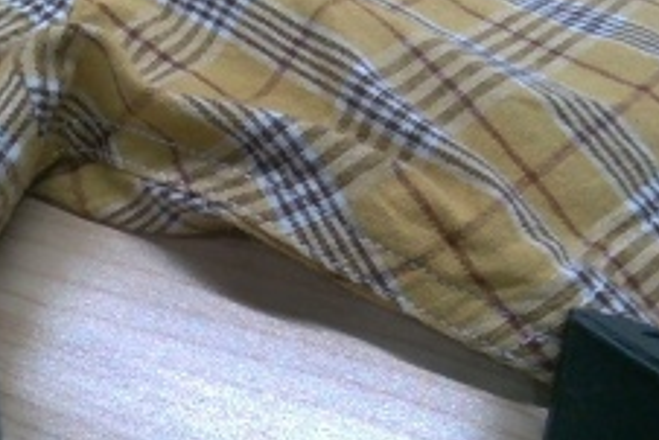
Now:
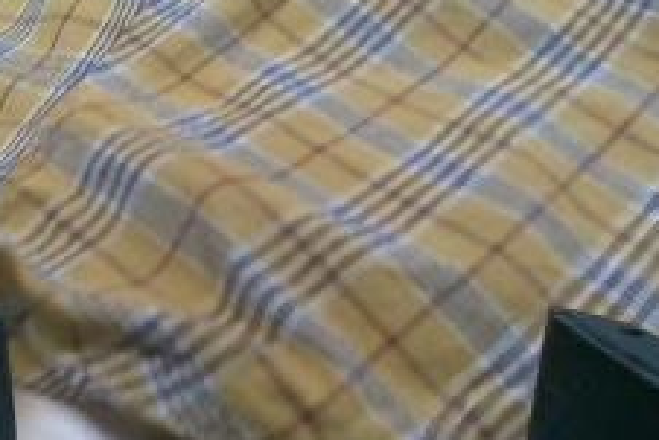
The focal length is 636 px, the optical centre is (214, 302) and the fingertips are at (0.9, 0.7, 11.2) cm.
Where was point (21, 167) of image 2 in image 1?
out of view
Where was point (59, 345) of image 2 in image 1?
[153, 163]
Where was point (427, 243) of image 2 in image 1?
[564, 80]
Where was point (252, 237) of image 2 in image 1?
[377, 55]
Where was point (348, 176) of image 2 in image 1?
[466, 16]
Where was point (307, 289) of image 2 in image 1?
[440, 113]
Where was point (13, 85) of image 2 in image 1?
out of view
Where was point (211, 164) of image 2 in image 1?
out of view
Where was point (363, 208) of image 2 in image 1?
[488, 44]
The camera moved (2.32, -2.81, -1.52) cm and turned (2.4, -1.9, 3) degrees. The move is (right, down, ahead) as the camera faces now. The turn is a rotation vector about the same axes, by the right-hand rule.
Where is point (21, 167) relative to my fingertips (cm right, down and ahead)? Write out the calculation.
Same point in image 1: out of view, so can't triangulate
Estimated depth ≈ 15.2 cm
Right of the camera = (x − centre x) × depth / focal length = (21 − 214) × 15.2 / 636 = -4.6 cm
Down from the camera = (y − centre y) × depth / focal length = (167 − 302) × 15.2 / 636 = -3.2 cm
From the fingertips = (right, down, depth) − fingertips = (-4.6, -3.2, 15.2) − (0.9, 0.7, 11.2) = (-5.5, -3.9, 4.0) cm
Between the fingers? no
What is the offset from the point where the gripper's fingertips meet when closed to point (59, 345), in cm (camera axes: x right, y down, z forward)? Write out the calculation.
Same point in image 1: (153, 163)
Lens distortion: small
With the camera's turn undone = (153, 163) rotated by (-2.4, 1.9, -3) degrees = (168, 194)
Shift in y = 194 − 345 = -151 px
Pixels from centre = 194 − 302 = -108 px
Depth = (focal length × move down − pixels from centre × move ahead) / shift = (636 × (-2.81) − (-108) × (-1.52)) / (-151) = (-1787.16 − 164.16) / (-151) = -1951.32 / (-151) = 12.9 cm
Right of the camera = (x − centre x) × depth / focal length = (59 − 214) × 12.9 / 636 = -3.1 cm
Down from the camera = (y − centre y) × depth / focal length = (345 − 302) × 12.9 / 636 = 0.9 cm
From the fingertips = (right, down, depth) − fingertips = (-3.1, 0.9, 12.9) − (0.9, 0.7, 11.2) = (-4.0, 0.2, 1.7) cm
Between the fingers? no
